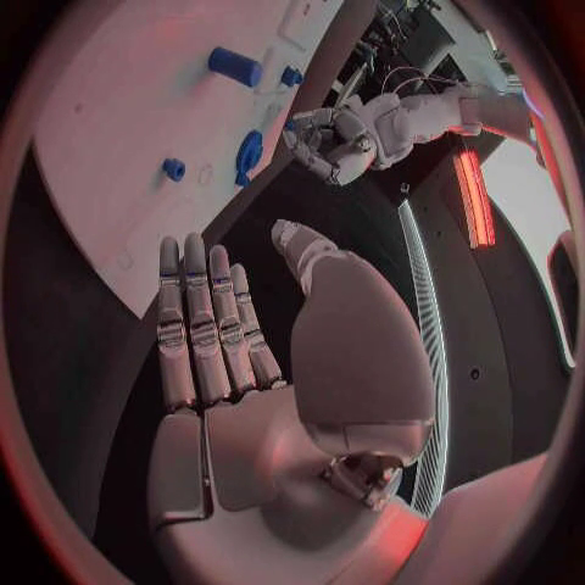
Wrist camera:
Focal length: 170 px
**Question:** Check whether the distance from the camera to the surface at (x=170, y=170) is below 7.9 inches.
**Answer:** Yes.

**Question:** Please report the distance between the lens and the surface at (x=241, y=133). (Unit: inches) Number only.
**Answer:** 7.0

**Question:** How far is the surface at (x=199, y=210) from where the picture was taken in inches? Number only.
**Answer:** 7.6

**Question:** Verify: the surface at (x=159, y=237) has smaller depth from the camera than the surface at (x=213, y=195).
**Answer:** Yes.

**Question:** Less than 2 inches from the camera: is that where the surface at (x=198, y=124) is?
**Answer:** No.

